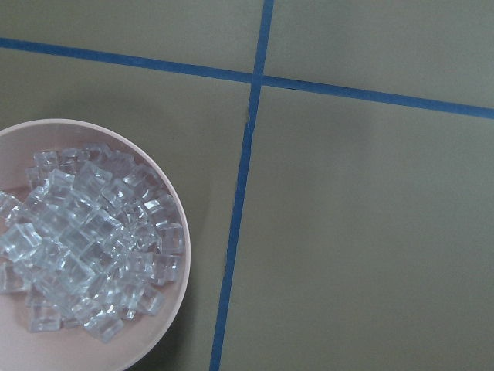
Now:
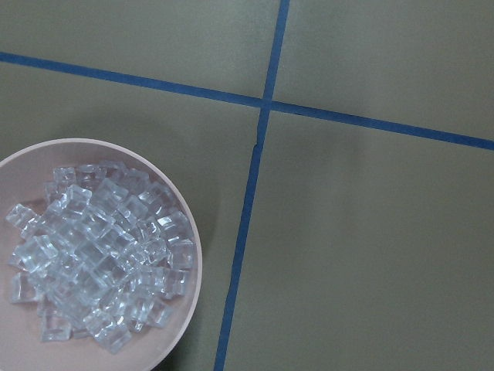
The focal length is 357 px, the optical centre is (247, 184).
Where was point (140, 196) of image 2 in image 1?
[125, 179]
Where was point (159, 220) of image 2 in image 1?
[146, 204]
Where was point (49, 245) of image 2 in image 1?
[34, 233]
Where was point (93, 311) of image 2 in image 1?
[82, 300]
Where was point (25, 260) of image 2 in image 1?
[8, 249]
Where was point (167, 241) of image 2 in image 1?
[155, 225]
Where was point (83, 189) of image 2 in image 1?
[67, 174]
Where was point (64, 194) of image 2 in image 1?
[46, 179]
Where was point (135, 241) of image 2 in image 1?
[122, 226]
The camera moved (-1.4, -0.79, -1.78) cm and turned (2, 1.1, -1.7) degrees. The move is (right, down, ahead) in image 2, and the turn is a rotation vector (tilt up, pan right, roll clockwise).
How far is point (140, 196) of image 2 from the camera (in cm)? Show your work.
Match in image 1: (125, 179)
Lens distortion: small
Corrected for the turn = (125, 179) rotated by (-2, -1.1, 1.7) degrees = (117, 188)
Disparity in x = 117 - 140 = -23 px
Pixels from centre = 117 - 247 = -130 px
Depth = (focal length × move right - pixels from centre × move ahead) / disparity = (357 × (-1.4) - (-130) × (-1.78)) / (-23) = (-499.8 - 231.4) / (-23) = -731.2 / (-23) = 31.8 cm
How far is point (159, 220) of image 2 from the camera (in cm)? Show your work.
Match in image 1: (146, 204)
Lens distortion: small
Corrected for the turn = (146, 204) rotated by (-2, -1.1, 1.7) degrees = (138, 214)
Disparity in x = 138 - 159 = -21 px
Pixels from centre = 138 - 247 = -109 px
Depth = (focal length × move right - pixels from centre × move ahead) / disparity = (357 × (-1.4) - (-109) × (-1.78)) / (-21) = (-499.8 - 194.02) / (-21) = -693.82 / (-21) = 33.0 cm
